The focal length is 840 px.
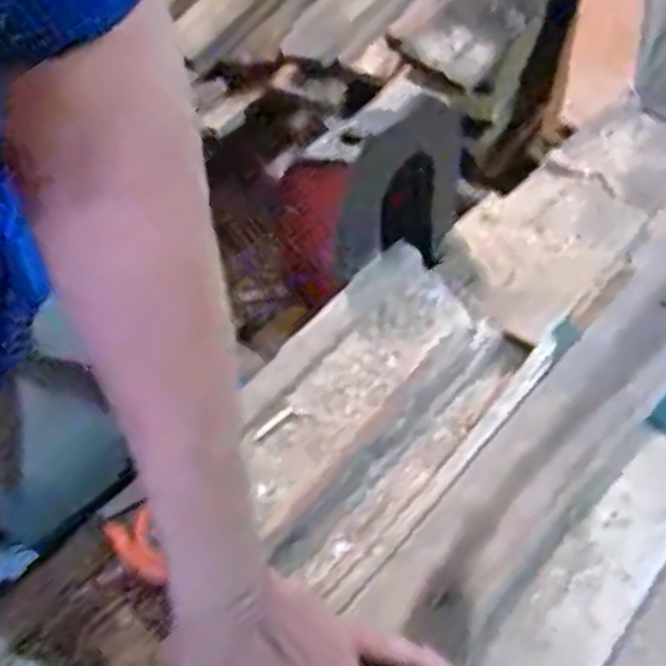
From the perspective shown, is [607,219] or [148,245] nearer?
[148,245]

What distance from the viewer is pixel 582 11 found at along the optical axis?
1190 mm

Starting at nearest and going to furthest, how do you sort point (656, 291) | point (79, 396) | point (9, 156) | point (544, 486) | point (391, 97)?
point (9, 156)
point (79, 396)
point (544, 486)
point (656, 291)
point (391, 97)

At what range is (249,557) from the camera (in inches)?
19.50

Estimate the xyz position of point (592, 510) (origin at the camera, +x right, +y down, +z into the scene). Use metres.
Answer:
(0.185, 0.127, 0.589)

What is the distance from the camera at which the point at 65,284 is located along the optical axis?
386 millimetres

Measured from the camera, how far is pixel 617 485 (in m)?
0.60

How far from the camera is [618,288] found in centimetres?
71.0

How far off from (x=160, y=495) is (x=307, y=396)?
202 millimetres

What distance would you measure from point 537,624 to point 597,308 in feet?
0.93

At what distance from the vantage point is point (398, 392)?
0.61 metres

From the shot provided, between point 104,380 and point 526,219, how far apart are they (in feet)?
1.59

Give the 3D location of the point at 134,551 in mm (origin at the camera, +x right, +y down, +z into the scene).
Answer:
(-117, 129, 506)

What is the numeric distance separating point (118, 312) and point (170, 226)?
54 millimetres

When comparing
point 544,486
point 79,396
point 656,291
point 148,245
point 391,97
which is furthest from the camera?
point 391,97

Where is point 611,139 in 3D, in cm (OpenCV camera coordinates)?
(28.9, -20.0, 85.5)

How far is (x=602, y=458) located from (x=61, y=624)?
0.38m

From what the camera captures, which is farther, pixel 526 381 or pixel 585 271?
pixel 585 271

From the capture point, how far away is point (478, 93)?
1085 millimetres

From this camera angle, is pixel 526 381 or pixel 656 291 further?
pixel 656 291

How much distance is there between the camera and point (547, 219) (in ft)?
2.53

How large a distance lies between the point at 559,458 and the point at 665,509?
0.08m

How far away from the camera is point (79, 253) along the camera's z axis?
37.5cm
